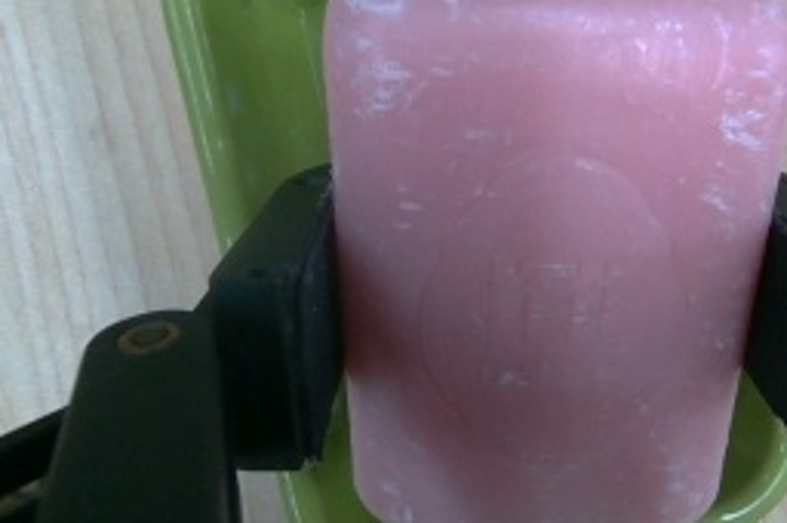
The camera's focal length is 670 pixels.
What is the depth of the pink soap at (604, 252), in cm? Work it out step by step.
True size ≈ 4.6 cm
Edges: (339, 252), (760, 252)
Size in pixels = 760 - 339 = 421 px
Depth = focal length · true size / size in pixels = 670 · 4.6 / 421 = 7.3 cm
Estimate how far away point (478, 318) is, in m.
0.072
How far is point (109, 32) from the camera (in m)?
0.138
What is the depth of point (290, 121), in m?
0.121
